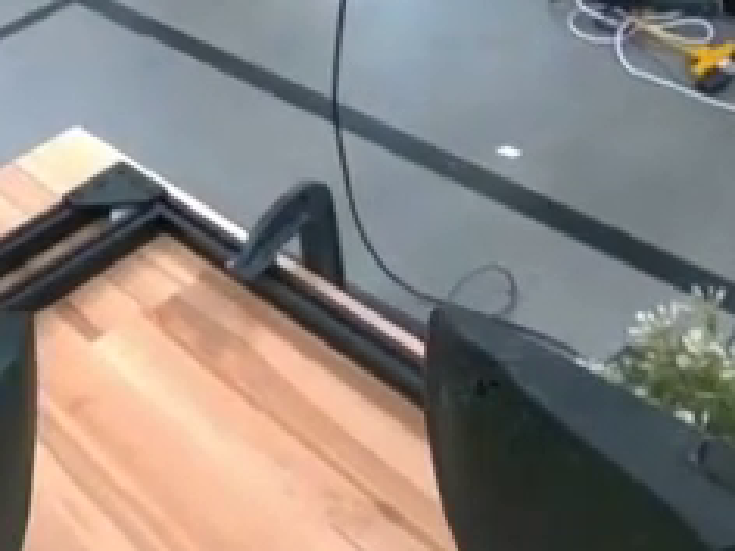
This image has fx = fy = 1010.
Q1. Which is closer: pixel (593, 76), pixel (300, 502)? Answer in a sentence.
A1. The nearer to the camera, of pixel (593, 76) and pixel (300, 502), is pixel (300, 502).

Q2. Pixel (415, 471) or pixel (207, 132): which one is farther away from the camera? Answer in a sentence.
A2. As for pixel (415, 471) and pixel (207, 132), the farther away is pixel (207, 132).

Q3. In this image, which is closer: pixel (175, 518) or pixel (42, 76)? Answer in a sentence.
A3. When pixel (175, 518) and pixel (42, 76) are compared by distance to the camera, the closer is pixel (175, 518).

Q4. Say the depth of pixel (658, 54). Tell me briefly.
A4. Pixel (658, 54) sits 250 cm from the camera.

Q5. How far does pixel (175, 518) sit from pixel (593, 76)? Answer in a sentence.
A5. The actual distance between pixel (593, 76) and pixel (175, 518) is close to 206 cm.

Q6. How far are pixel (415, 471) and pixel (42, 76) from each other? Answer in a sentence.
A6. A straight line from pixel (415, 471) to pixel (42, 76) would be 236 cm long.

